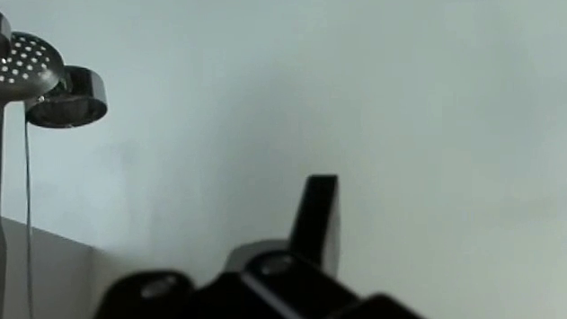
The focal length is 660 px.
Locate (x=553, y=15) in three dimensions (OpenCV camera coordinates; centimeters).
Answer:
(35.8, -19.2, 82.8)

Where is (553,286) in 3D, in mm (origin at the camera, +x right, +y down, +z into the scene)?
(313, 148, 733)

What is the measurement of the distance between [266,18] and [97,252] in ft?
1.255

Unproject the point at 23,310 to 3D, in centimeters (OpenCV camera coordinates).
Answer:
(-25.8, 15.2, 72.8)

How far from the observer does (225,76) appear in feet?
3.045

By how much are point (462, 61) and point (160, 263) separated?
0.469 m

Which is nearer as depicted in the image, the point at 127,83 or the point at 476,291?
the point at 476,291

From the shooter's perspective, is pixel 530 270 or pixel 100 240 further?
pixel 100 240

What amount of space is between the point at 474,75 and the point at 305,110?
0.230 meters

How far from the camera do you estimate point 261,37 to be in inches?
36.59

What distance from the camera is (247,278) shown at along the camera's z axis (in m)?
0.117

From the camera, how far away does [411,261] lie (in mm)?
790

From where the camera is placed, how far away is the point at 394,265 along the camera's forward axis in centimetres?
79.5

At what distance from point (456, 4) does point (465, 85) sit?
0.119 metres

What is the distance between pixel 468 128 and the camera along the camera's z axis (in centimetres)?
81.9

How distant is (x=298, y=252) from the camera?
0.125m

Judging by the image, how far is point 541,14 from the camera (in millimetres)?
832

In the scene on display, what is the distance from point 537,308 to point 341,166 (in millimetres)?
296

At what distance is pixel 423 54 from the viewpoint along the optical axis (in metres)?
0.862

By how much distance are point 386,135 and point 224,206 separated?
229 millimetres
